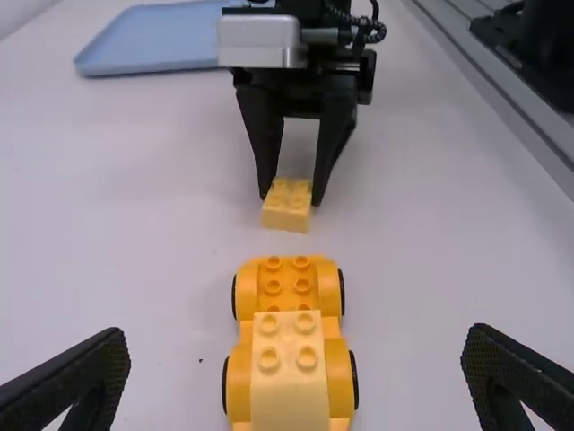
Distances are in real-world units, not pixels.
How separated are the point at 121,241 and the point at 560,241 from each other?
1.005 feet

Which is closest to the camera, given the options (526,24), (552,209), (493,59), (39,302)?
(39,302)

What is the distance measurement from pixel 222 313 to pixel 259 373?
0.226 ft

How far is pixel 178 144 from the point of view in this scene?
33.4cm

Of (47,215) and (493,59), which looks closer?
(47,215)

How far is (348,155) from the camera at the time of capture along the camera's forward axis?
31.2 centimetres

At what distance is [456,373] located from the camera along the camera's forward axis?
0.180 metres

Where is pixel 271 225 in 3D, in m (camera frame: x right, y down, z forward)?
(-0.017, 0.005, 0.252)

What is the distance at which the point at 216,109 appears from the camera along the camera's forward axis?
377 mm

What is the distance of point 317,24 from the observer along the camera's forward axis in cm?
18.2

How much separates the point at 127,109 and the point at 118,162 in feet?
0.339

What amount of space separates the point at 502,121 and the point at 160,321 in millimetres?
350

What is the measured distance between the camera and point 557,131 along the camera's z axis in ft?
0.927

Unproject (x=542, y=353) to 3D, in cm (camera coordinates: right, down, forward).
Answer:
(13.2, 7.2, 18.5)

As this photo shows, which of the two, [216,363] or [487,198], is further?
[487,198]

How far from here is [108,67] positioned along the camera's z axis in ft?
1.436

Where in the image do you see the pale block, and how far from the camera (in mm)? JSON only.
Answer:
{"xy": [289, 372], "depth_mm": 145}

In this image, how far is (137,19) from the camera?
591mm
